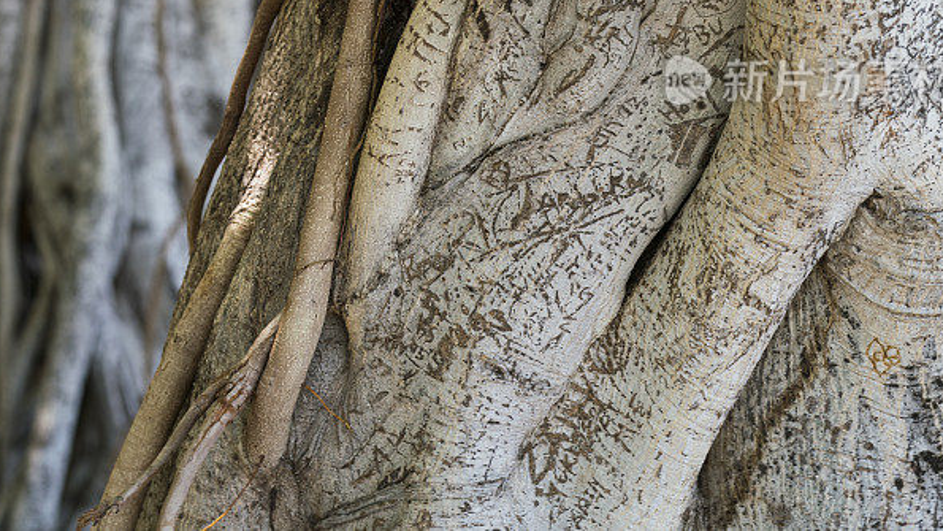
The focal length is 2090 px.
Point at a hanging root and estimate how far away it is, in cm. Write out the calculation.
Position in the image: (183, 359)
Edges: (106, 530), (271, 156)
Span in pixels = √((271 - 106)² + (530 - 156)²) = 409 px
Real span ≈ 49.1 cm
Depth = focal length · real span / span in pixels = 2090 · 49.1 / 409 = 250.9 cm
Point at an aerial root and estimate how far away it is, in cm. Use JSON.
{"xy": [238, 94], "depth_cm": 262.9}
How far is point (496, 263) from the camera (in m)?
2.299
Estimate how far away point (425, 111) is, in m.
2.301
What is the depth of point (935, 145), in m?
2.162
